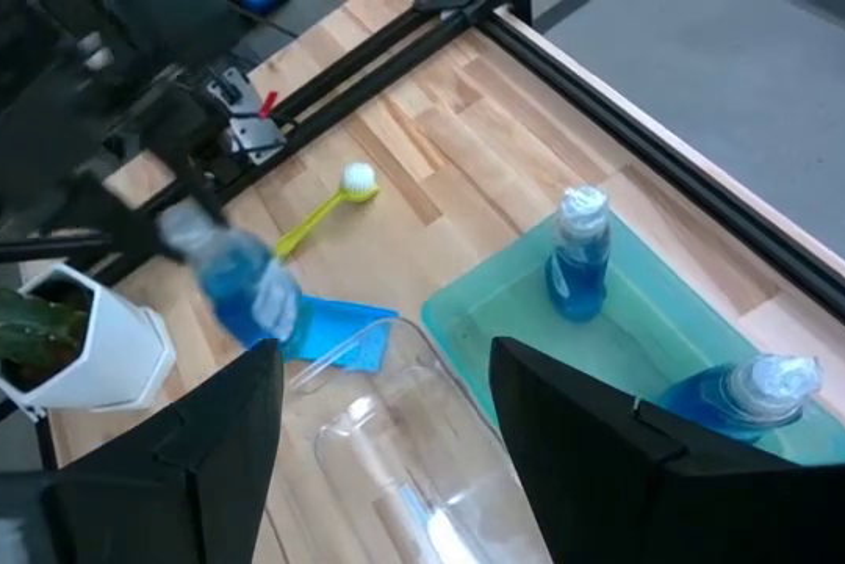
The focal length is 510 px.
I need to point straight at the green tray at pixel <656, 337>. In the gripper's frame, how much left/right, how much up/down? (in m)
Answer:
Right 0.26 m and down 0.15 m
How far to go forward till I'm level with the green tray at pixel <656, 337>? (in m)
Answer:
0.30 m
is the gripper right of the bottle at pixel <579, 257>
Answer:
No
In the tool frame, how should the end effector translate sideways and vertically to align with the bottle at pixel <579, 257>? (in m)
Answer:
Right 0.16 m and down 0.06 m
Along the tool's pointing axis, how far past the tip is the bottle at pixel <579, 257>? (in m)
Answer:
0.26 m
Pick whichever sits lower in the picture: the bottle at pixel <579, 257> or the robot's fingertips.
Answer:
The robot's fingertips
